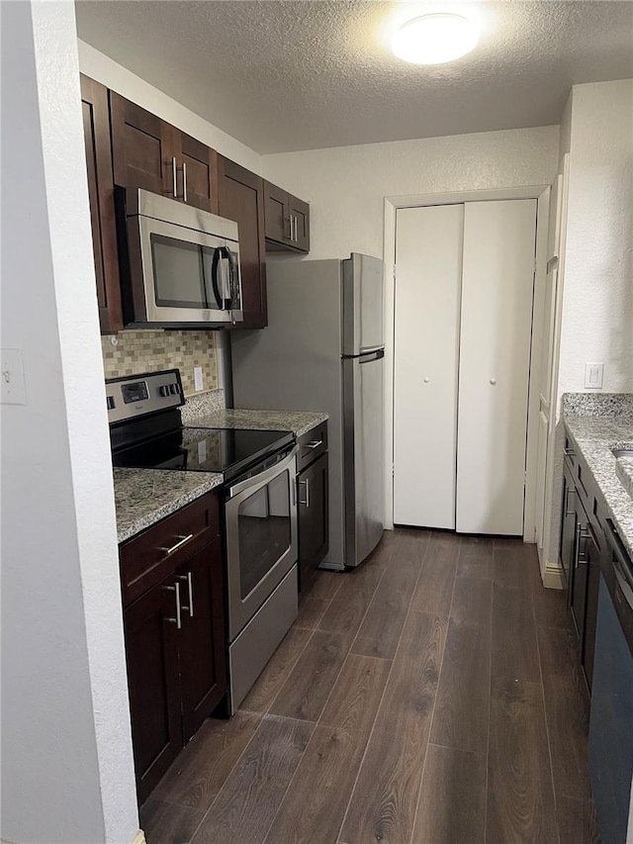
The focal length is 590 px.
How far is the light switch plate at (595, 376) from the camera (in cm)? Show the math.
Endpoints: (594, 363), (594, 390)
Actual size ≈ 12.9 cm
Apparent size = 390 - 363 = 27 px
Depth = focal length · actual size / apparent size = 590 · 12.9 / 27 = 281.9 cm
